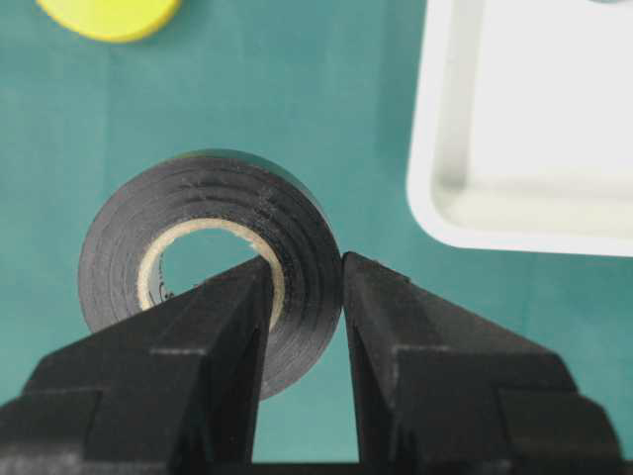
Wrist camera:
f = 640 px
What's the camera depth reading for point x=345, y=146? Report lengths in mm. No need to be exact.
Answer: 335mm.
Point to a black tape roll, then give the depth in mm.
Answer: x=208, y=261, 341mm
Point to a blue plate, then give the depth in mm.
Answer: Not in frame.
